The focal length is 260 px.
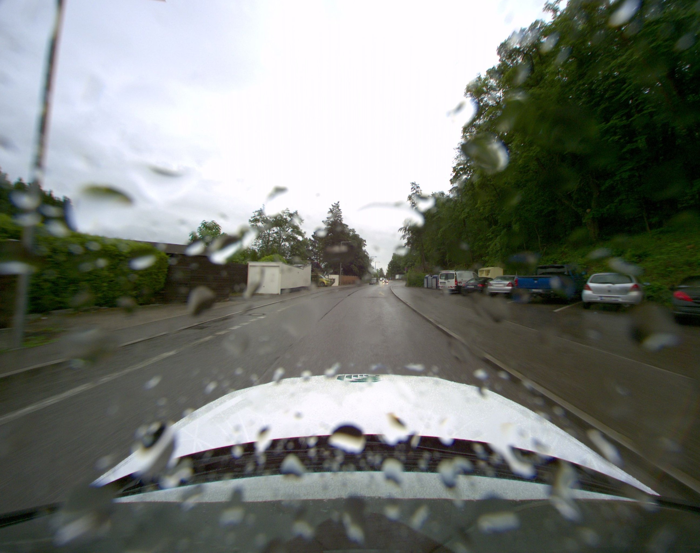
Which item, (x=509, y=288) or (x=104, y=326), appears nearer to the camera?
(x=104, y=326)

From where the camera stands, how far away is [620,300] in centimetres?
988

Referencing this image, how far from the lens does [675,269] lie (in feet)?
41.6

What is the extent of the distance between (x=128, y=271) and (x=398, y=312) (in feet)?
36.9

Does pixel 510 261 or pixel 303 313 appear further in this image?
pixel 510 261

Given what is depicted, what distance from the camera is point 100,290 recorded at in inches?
378

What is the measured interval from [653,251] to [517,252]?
12.1 m

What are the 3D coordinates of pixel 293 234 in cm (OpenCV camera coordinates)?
(-1121, -740, 4827)

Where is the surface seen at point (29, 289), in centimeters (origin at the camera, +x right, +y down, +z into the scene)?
(-650, 28, 523)

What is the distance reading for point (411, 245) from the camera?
1661 inches

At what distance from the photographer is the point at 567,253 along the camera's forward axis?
71.0 feet

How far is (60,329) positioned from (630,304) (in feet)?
59.6

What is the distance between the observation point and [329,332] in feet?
23.7

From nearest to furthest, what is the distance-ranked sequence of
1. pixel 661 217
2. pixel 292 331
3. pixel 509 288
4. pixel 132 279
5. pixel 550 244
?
pixel 292 331, pixel 132 279, pixel 509 288, pixel 661 217, pixel 550 244

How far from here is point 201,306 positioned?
12303 millimetres

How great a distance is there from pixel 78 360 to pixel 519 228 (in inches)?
1067

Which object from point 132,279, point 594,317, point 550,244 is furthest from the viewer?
point 550,244

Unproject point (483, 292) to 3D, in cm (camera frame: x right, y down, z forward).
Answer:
(895, 122, 1824)

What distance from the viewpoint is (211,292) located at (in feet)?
47.7

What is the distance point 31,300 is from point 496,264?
29.1m

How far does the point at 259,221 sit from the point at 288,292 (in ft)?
104

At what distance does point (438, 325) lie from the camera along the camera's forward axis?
785 centimetres
